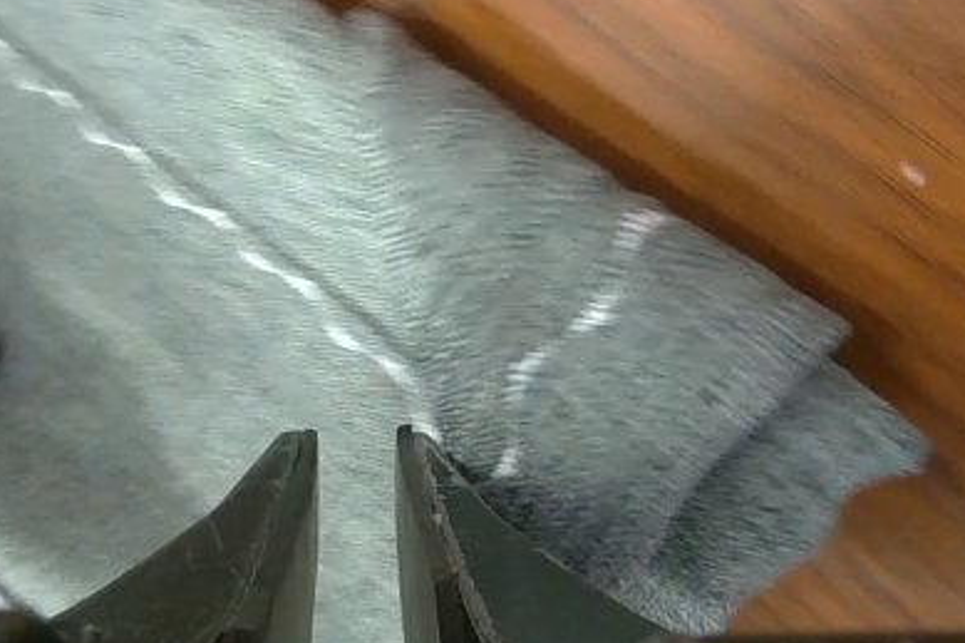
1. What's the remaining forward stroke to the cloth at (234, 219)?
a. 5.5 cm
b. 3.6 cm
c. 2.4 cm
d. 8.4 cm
a
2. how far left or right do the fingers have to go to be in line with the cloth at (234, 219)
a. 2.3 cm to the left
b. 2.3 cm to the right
a
